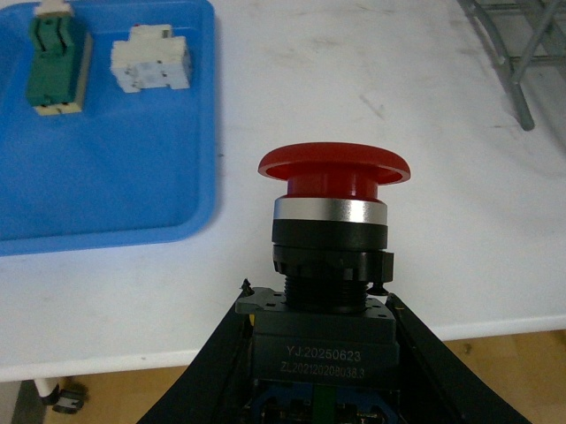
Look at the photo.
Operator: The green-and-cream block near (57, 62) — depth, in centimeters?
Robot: 37.2 centimeters.
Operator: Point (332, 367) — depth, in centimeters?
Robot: 7.2 centimeters.
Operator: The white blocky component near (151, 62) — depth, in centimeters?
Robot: 36.9 centimeters.
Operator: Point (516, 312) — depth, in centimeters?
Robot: 28.8 centimeters.
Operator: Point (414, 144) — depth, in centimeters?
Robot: 36.6 centimeters.
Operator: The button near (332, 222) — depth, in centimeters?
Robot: 7.7 centimeters.
